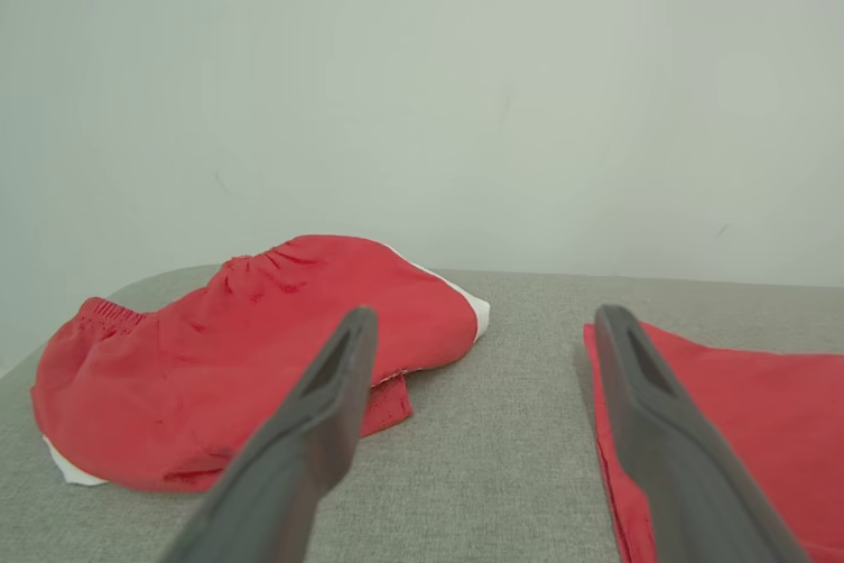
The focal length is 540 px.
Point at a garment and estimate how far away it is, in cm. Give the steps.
Position in the image: (161, 381)
Edges: (40, 425), (475, 297)
Apparent span = sqrt((475 - 40)^2 + (425 - 297)^2) = 453 px
Physical span ≈ 24.5 cm
Distance = focal length * physical span / apparent span = 540 * 24.5 / 453 = 29.2 cm
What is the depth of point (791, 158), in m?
0.60
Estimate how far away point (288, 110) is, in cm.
58.3
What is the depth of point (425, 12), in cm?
54.4
